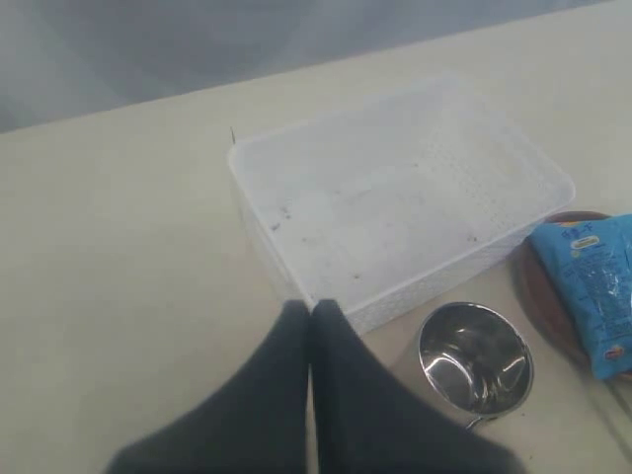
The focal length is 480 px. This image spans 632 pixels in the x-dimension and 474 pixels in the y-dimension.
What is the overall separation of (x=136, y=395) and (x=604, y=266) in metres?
0.35

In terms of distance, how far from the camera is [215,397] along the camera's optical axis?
7.3cm

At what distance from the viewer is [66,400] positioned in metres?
0.33

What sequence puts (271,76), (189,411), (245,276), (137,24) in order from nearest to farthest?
(189,411), (245,276), (137,24), (271,76)

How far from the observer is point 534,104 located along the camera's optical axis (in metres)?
0.55

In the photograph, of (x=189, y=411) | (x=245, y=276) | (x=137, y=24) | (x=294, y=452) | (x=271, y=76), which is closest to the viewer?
(x=294, y=452)

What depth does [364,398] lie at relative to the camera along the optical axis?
0.07 m

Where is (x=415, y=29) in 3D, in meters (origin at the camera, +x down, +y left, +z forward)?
(-0.231, -0.125, 0.607)

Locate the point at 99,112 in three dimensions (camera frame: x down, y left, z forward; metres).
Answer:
(-0.108, 0.225, 0.513)

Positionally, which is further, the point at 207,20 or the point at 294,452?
the point at 207,20

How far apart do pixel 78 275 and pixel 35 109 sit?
0.20m

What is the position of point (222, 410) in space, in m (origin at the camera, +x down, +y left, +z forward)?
(0.027, 0.013, 0.068)

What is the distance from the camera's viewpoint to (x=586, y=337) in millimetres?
351

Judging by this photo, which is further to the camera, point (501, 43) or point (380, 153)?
point (501, 43)

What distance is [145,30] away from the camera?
0.47m

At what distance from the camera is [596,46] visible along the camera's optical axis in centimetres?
62.4

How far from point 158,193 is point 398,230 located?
0.724ft

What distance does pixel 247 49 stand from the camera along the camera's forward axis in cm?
53.3

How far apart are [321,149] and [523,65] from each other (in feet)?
1.09

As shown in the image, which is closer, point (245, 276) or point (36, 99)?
point (245, 276)

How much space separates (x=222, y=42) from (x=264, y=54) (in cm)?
5.1

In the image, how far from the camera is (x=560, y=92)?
56.2 cm

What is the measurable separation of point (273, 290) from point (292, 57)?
298 mm
